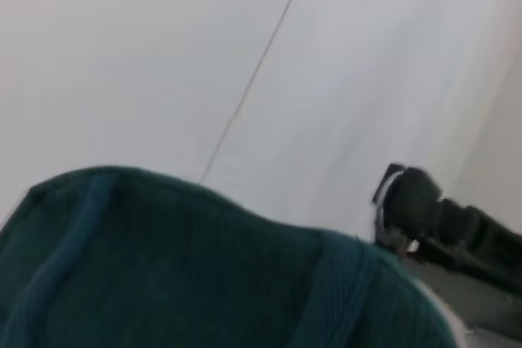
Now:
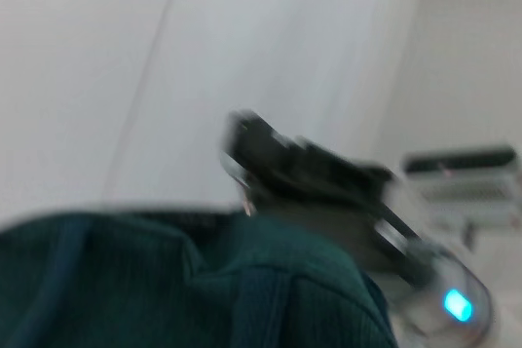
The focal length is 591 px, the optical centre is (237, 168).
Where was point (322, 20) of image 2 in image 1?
[425, 40]
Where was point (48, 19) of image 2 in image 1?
[166, 13]
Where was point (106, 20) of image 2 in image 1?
[219, 20]
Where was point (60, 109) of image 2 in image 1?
[164, 103]
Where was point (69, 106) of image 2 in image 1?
[172, 101]
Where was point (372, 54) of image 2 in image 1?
[468, 80]
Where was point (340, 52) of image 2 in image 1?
[437, 74]
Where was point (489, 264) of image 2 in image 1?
out of view
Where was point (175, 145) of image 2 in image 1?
[264, 151]
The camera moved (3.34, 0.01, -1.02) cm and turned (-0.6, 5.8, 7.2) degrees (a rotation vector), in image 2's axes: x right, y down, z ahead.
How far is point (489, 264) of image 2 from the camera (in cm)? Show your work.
Match in image 1: out of view, so can't triangulate
Depth by eye ≈ 143.8 cm
